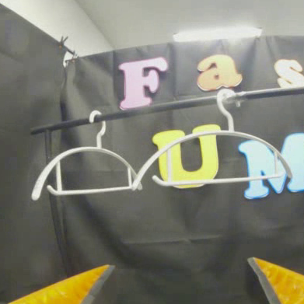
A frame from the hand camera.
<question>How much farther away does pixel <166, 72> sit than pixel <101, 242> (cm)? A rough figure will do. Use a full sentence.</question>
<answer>Along the depth axis, pixel <166, 72> lies beyond pixel <101, 242> by 29 centimeters.</answer>
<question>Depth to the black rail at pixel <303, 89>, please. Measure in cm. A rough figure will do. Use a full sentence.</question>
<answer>Relative to the camera, the black rail at pixel <303, 89> sits at a depth of 45 centimeters.</answer>
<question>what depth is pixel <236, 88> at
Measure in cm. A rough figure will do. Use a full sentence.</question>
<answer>The camera is separated from pixel <236, 88> by 122 centimeters.</answer>
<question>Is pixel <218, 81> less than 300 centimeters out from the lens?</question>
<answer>yes</answer>
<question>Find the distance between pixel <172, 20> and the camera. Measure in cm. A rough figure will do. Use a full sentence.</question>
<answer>The distance from the camera to pixel <172, 20> is 273 centimeters.</answer>
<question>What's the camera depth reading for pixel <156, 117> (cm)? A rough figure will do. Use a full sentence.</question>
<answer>In camera coordinates, pixel <156, 117> has a depth of 127 centimeters.</answer>
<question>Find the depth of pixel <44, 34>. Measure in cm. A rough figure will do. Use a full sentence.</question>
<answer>The distance from the camera to pixel <44, 34> is 132 centimeters.</answer>
